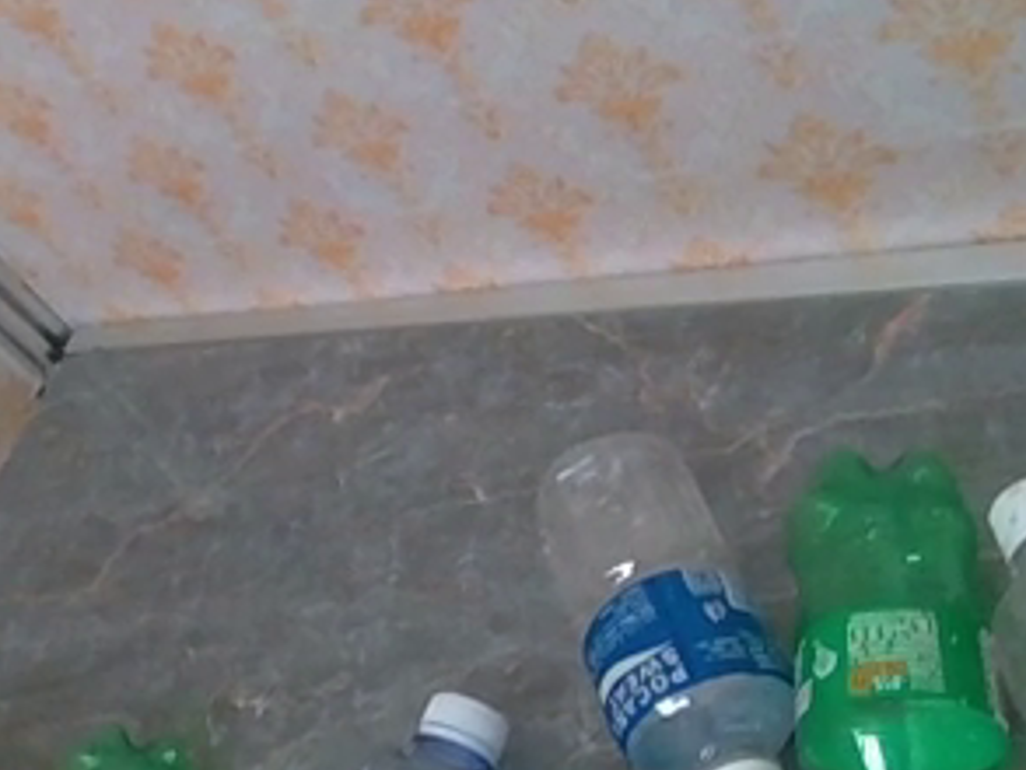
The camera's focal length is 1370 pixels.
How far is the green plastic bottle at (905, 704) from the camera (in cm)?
39.1
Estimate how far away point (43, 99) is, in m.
0.752
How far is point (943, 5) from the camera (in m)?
0.499
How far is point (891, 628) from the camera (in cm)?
41.1
